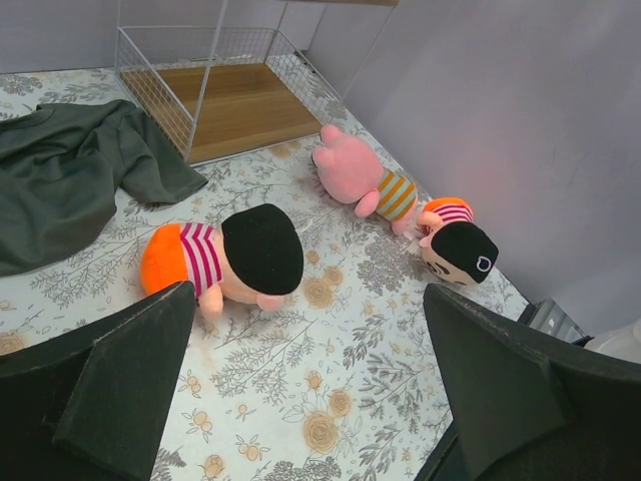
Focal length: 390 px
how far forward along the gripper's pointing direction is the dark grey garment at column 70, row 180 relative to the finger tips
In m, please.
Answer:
0.246 metres
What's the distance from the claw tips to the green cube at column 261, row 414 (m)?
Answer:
Not found
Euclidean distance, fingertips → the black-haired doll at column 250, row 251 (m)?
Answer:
0.266 metres
